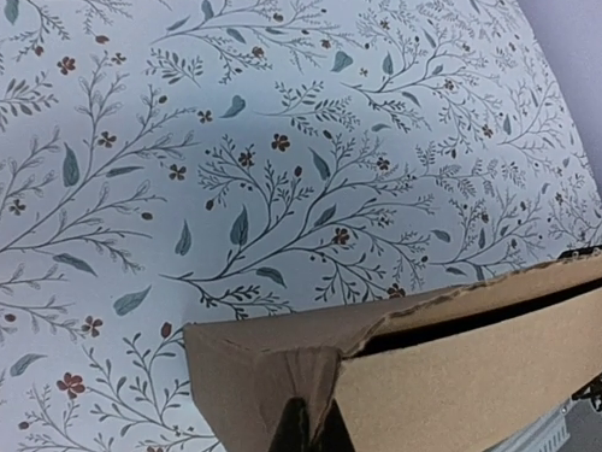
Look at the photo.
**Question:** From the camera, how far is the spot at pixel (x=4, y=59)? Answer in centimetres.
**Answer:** 26.4 cm

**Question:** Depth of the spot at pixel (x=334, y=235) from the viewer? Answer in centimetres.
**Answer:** 34.9 cm

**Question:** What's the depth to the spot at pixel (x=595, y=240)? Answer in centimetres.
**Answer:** 52.9 cm

